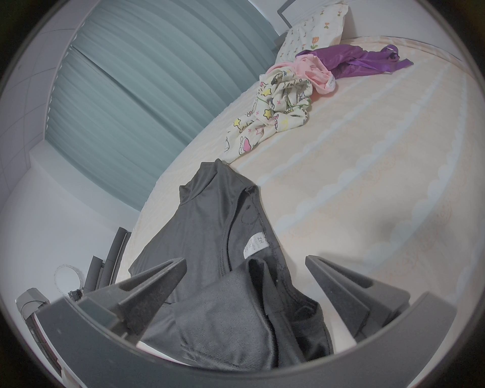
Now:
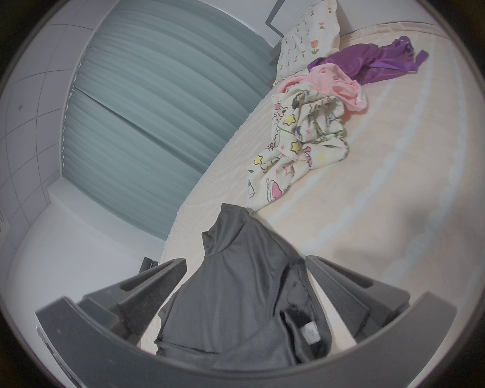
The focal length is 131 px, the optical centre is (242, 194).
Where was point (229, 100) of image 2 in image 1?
[225, 77]
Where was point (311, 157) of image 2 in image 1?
[278, 121]
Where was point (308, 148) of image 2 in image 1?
[277, 115]
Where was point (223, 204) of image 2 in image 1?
[203, 163]
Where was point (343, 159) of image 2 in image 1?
[302, 124]
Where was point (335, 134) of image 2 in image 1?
[299, 106]
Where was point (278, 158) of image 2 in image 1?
[252, 121]
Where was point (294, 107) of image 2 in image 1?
[272, 84]
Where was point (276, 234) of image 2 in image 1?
[241, 175]
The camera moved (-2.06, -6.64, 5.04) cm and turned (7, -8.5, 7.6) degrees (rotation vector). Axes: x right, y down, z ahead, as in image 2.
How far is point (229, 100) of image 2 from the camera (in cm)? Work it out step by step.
Same point in image 1: (225, 77)
Lens distortion: too large to triangulate
Estimated depth ~ 118.4 cm
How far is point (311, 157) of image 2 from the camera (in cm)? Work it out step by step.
Same point in image 1: (278, 121)
Lens distortion: too large to triangulate
Estimated depth ~ 18.5 cm
